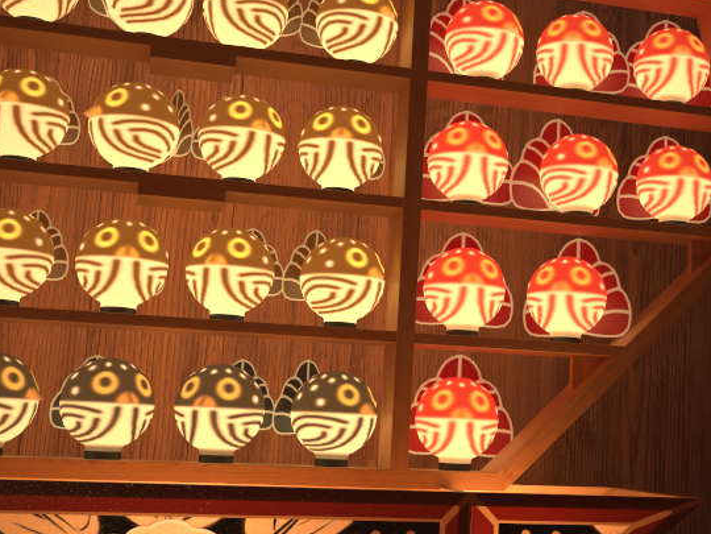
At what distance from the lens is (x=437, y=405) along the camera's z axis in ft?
6.19

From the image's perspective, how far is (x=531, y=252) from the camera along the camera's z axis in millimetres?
2597

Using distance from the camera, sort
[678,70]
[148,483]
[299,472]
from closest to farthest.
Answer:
[148,483] < [299,472] < [678,70]

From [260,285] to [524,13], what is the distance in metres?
1.15

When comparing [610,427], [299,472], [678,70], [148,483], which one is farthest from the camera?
[610,427]

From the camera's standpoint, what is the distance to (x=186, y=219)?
248 cm

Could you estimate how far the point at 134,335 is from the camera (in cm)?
243

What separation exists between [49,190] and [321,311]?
0.81 m

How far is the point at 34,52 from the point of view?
2.47 m

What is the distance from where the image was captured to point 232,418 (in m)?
1.82

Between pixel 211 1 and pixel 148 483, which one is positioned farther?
pixel 211 1

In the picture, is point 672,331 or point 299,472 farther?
point 672,331

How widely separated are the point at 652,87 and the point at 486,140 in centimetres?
35

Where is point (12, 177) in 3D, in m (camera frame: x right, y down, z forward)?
(-0.52, -0.14, 1.87)

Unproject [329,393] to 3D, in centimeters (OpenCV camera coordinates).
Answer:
(-4, 20, 185)

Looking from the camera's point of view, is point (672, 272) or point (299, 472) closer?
point (299, 472)

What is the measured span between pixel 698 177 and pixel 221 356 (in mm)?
1046

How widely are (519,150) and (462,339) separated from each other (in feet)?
2.76

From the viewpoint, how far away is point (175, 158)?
2492mm

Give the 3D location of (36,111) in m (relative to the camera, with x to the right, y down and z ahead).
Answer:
(-0.48, -0.23, 1.83)

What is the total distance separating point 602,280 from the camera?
77.7 inches

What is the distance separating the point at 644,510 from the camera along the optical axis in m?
1.78

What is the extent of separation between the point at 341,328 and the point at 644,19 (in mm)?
1307
